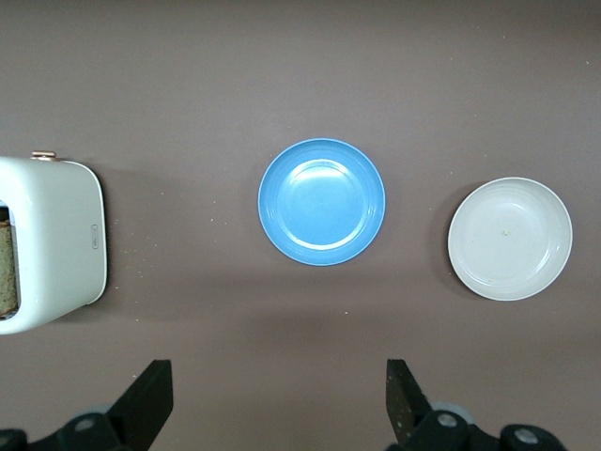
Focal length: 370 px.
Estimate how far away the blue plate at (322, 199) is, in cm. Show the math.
Actual span ~ 20.0 cm
Edges: (321, 138), (321, 265)
Apparent span = 265 - 138 = 127 px
Distance from the camera = focal length * actual span / apparent span = 370 * 20.0 / 127 = 58.3 cm
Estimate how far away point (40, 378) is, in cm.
62.5
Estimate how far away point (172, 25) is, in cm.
56.7
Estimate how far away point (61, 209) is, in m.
0.482
